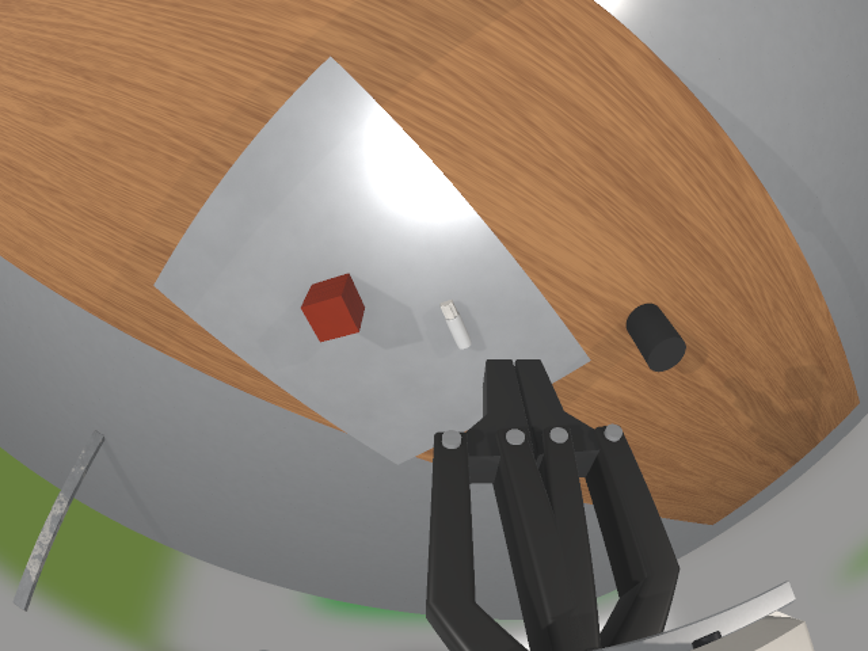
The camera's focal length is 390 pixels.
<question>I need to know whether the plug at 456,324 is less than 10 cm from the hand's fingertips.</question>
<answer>nope</answer>
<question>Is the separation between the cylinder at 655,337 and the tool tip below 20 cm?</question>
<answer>nope</answer>
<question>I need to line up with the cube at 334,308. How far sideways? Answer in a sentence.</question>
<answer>The lateral move that lines the hand up with the cube at 334,308 is 10.6 cm left.</answer>
